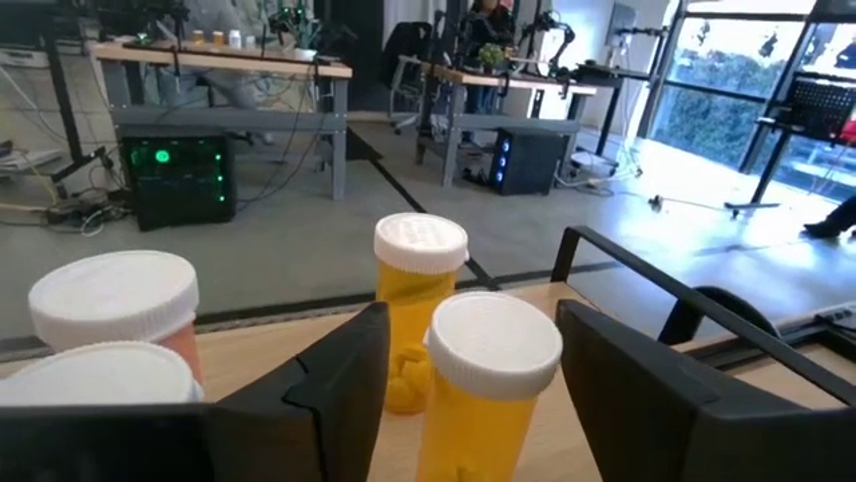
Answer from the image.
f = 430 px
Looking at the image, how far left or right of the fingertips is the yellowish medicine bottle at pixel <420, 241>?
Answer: 1.3 cm left
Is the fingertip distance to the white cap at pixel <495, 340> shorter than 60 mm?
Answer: Yes
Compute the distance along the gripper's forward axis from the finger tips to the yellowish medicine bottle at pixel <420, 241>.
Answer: 1.4 cm
